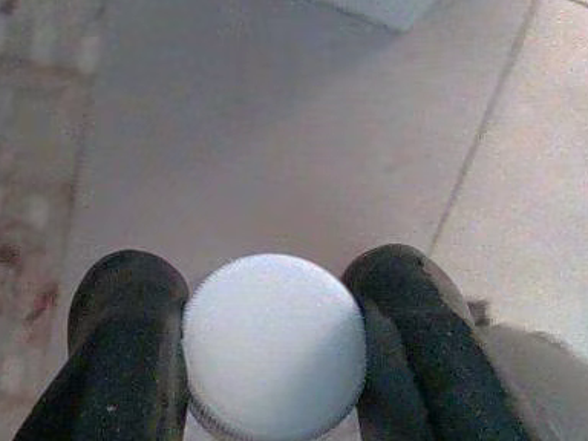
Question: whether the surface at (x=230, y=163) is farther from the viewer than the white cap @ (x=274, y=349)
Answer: Yes

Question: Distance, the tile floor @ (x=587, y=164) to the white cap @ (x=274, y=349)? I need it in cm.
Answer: About 66.6 cm

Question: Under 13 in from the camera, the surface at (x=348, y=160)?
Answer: No

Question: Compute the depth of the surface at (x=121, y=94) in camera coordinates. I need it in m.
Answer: About 0.636 m

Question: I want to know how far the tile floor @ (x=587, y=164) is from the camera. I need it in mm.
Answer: About 676 mm

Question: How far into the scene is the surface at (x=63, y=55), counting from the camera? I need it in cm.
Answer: About 62.8 cm

